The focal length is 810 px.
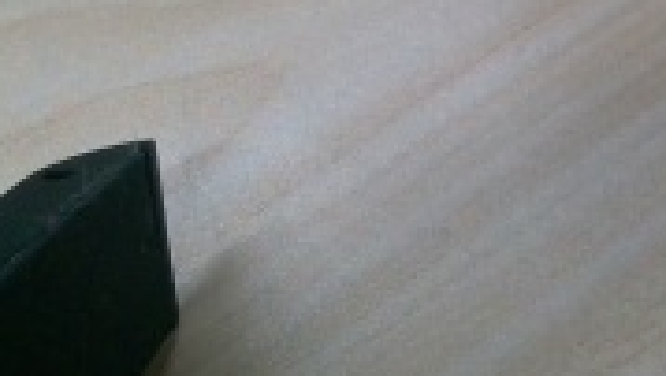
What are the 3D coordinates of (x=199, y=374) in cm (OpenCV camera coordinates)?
(-1.5, 2.2, 10.2)

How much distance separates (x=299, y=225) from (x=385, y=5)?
0.035 meters

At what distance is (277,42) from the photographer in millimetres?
117

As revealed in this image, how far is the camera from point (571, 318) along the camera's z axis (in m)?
0.095

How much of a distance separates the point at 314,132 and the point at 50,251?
44 mm

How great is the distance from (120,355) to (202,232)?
0.027 meters

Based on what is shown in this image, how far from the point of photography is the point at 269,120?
0.112 metres

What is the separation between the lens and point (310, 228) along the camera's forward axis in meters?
0.106

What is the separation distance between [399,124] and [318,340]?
3.0 cm

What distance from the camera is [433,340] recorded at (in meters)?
0.097

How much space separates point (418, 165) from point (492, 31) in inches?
0.90

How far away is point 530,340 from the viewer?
9.5 cm

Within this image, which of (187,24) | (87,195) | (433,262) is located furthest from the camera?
(187,24)

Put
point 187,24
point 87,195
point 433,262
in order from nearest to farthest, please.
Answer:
point 87,195, point 433,262, point 187,24

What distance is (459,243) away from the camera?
10.1cm

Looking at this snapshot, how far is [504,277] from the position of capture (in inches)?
3.86

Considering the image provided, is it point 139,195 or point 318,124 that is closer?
point 139,195

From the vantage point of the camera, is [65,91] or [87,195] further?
[65,91]

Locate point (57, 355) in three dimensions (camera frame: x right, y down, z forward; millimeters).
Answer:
(-23, 14, 75)

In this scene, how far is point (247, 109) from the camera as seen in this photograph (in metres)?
0.114

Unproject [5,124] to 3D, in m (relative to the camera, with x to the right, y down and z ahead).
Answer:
(-0.044, -0.009, 0.120)

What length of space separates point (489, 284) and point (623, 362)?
1.8 centimetres
